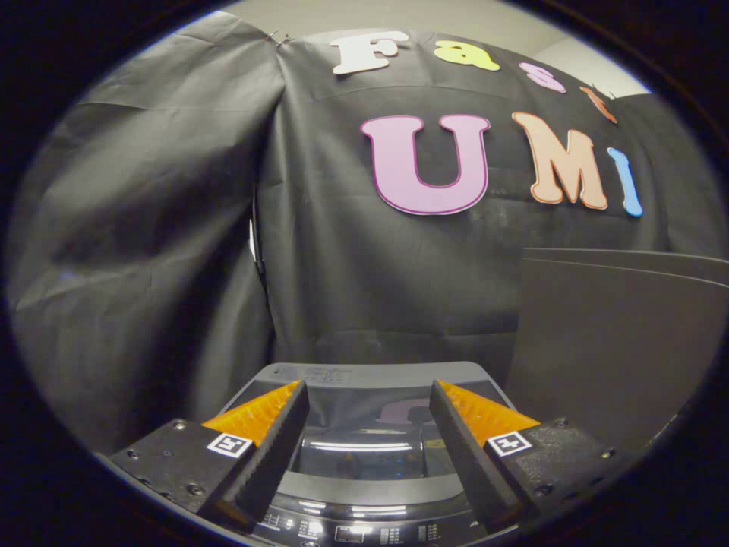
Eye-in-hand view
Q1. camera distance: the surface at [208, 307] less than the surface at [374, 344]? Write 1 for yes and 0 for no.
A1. 1

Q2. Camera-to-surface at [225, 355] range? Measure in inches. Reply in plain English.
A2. The surface at [225, 355] sits 15.4 inches from the camera.

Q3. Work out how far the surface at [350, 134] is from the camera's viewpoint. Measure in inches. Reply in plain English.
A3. The depth of the surface at [350, 134] is 20.9 inches.

